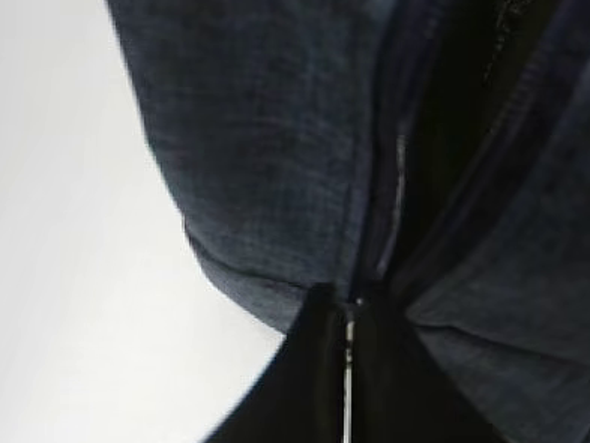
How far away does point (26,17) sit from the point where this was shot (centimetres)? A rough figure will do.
Maybe 30 cm.
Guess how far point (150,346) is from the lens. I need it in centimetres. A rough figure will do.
Estimated at 24 cm.
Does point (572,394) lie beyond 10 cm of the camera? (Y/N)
Y
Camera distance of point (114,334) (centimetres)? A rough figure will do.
It's roughly 24 cm from the lens.
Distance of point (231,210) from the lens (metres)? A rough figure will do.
I'd estimate 0.13 m.
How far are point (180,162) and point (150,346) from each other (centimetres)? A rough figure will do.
14 cm
